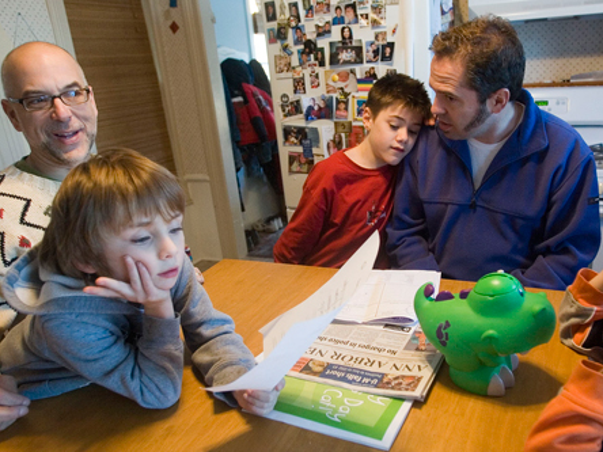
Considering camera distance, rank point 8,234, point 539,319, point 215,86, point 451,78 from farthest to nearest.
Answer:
point 215,86 > point 451,78 > point 8,234 > point 539,319

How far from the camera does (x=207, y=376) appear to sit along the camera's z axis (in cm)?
84

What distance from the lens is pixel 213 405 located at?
32.1 inches

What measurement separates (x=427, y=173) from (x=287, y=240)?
1.67 feet

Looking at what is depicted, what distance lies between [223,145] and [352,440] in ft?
8.52

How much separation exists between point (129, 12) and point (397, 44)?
5.81 ft

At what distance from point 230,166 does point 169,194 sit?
8.06 ft

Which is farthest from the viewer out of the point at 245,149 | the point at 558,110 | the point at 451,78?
the point at 245,149

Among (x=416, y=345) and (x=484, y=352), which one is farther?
(x=416, y=345)

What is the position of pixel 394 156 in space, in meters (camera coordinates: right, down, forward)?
(0.29, -0.21, 1.46)

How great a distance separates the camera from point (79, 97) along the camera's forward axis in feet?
3.77

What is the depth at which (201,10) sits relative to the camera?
113 inches

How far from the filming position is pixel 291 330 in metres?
0.57

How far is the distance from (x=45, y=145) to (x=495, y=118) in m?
1.15

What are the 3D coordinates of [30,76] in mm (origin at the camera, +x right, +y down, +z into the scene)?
(-590, -326, 1083)

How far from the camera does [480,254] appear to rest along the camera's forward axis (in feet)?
4.38

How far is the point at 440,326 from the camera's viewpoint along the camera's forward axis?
0.76 metres

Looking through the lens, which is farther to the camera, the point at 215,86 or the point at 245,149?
the point at 245,149

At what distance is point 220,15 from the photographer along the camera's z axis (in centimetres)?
364

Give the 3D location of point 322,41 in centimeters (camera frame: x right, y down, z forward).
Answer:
(10, -87, 225)

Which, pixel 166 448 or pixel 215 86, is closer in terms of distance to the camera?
pixel 166 448

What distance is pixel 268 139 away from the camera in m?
3.65

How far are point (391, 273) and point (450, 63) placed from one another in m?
0.61
